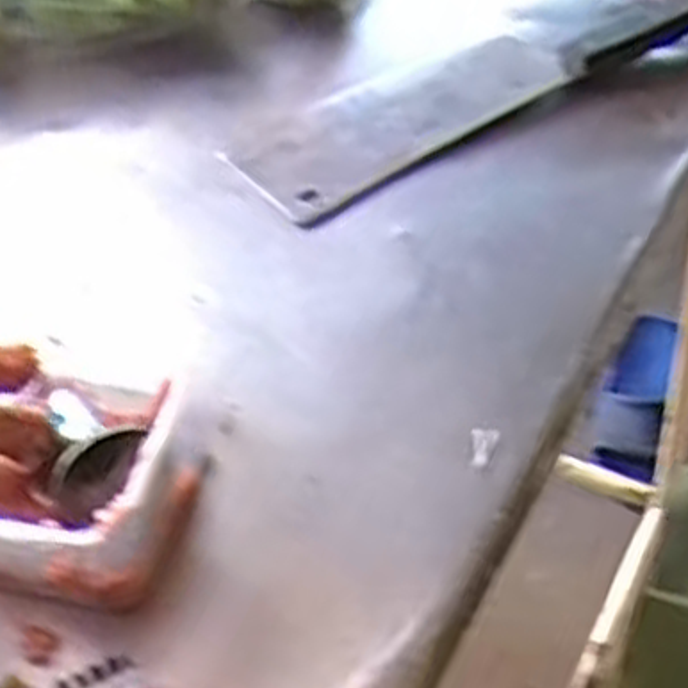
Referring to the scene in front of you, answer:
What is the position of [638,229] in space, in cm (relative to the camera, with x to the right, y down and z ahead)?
(16.7, -6.5, 71.4)

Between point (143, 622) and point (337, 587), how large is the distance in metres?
0.09

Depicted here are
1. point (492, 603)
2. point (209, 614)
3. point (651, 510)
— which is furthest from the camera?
point (492, 603)

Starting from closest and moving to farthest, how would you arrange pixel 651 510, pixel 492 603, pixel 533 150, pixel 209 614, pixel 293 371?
pixel 209 614 → pixel 293 371 → pixel 533 150 → pixel 651 510 → pixel 492 603

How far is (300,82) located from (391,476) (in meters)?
0.42

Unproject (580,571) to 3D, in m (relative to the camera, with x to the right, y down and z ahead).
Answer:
(0.241, 0.231, 1.312)

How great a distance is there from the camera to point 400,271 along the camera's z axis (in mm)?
688

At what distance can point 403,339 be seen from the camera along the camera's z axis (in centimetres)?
66.1

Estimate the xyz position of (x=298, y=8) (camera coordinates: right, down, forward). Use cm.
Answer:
(-3.2, -23.9, 88.2)

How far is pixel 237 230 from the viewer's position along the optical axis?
2.329 ft

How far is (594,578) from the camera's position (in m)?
1.31

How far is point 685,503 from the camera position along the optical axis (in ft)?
2.42

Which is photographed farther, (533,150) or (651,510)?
(651,510)

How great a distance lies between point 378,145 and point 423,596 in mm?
312

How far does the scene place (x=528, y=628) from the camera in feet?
4.39

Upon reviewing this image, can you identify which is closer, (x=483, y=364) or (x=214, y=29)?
(x=483, y=364)

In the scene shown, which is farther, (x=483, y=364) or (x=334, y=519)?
(x=483, y=364)

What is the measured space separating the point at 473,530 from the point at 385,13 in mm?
560

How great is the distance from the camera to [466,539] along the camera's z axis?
1.884 feet

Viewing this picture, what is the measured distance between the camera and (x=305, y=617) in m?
0.56

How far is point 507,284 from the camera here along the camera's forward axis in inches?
26.63

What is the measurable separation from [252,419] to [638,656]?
0.796ft

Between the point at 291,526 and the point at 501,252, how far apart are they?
200mm
